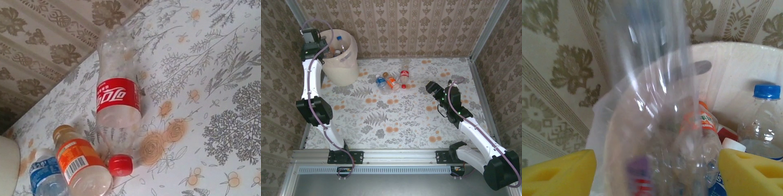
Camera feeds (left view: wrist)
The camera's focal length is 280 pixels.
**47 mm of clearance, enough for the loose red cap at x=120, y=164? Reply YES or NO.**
YES

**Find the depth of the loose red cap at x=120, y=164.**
0.342 m

